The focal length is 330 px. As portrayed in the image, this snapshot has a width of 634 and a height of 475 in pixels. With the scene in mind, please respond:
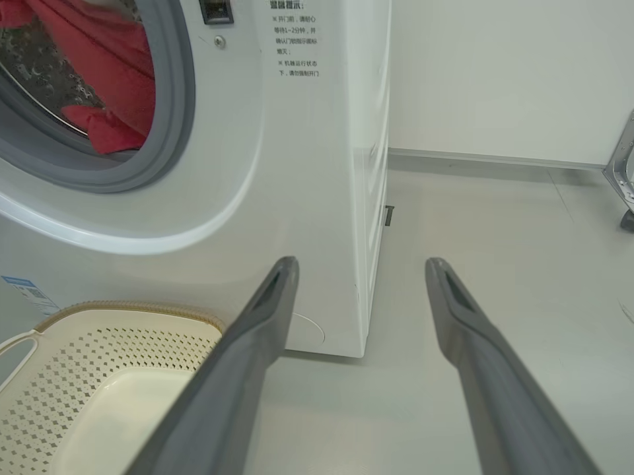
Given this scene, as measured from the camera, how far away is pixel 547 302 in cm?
54.5

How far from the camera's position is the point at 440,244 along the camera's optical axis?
2.230 feet

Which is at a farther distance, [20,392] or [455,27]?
[455,27]

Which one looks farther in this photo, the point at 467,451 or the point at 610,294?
the point at 610,294

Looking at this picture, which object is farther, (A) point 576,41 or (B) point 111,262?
(A) point 576,41

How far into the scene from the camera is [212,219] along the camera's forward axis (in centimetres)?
35.2

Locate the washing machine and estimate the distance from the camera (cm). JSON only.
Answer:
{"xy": [295, 165], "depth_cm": 26.9}

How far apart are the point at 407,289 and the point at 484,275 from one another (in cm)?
15.7

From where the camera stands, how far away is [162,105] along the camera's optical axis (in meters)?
0.28

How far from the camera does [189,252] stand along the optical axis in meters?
0.38

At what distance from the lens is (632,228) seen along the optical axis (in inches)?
25.36

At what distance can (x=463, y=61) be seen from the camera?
664 millimetres

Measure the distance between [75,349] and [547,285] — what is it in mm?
775

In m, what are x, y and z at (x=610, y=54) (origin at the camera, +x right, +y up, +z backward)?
(0.584, 0.367, -0.573)

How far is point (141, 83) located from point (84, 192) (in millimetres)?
140

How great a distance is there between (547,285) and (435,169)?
1.468 ft

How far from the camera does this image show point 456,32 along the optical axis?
2.067ft

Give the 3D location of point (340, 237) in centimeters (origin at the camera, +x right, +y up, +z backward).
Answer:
(2.3, 0.1, -31.4)
